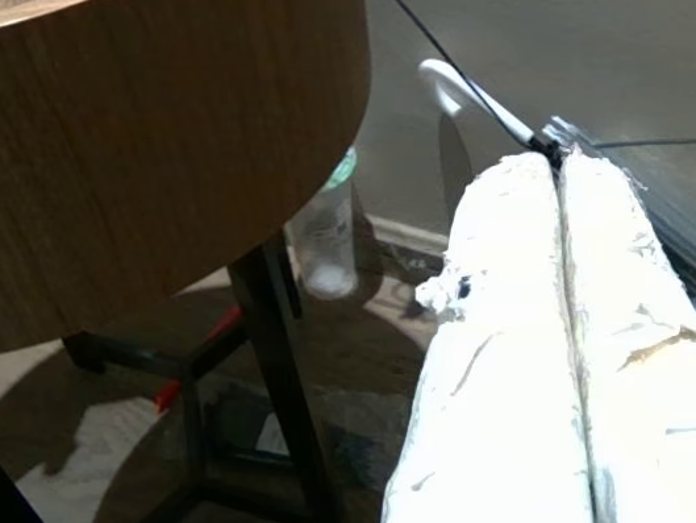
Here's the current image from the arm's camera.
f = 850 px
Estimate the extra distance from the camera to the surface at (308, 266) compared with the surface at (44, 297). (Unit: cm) 58.5 cm
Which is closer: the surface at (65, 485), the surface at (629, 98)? the surface at (629, 98)
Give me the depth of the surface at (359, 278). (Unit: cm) 98.9 cm
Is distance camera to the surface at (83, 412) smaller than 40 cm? no
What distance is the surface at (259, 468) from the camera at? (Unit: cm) 83.9 cm
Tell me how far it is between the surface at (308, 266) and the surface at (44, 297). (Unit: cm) 59.2 cm
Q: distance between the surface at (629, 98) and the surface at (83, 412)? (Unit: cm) 62.5 cm
